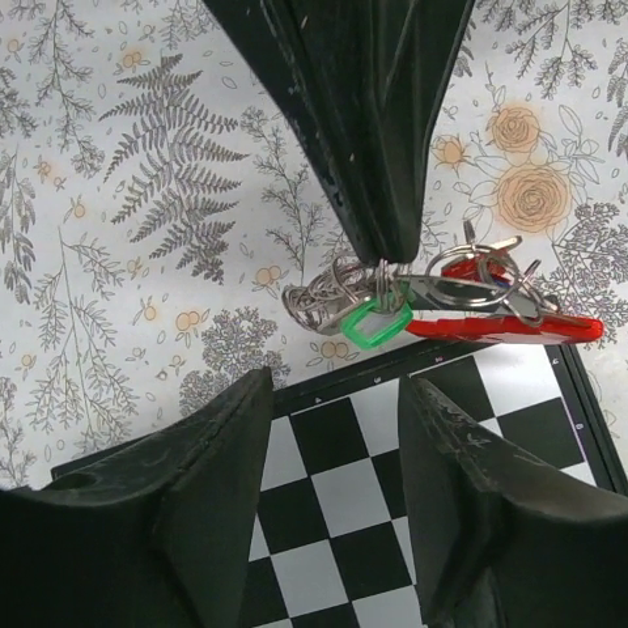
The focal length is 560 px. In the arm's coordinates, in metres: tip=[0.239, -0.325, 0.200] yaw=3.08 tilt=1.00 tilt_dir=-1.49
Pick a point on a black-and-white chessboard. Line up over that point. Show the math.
Black-and-white chessboard: at (332, 575)
Where the gripper would land: (400, 385)
Offset right in the picture ≈ -0.037 m
Offset up in the picture ≈ -0.104 m
Picture right, in the arm's axes = (cos(yaw), sin(yaw)) = (cos(3.08), sin(3.08)) = (-0.998, 0.062)
Picture up, in the arm's axes = (-sin(yaw), cos(yaw)) = (-0.062, -0.998)
Move = offset right × picture right + offset up × picture up = -0.037 × (-0.998, 0.062) + (-0.104) × (-0.062, -0.998) = (0.043, 0.101) m
New position = tip + move = (0.239, -0.325) + (0.043, 0.101) = (0.282, -0.224) m
Length of the move = √(0.043² + 0.101²) = 0.110 m
Lined up already (within 0.02 m)? 0.110 ≥ 0.02, so no
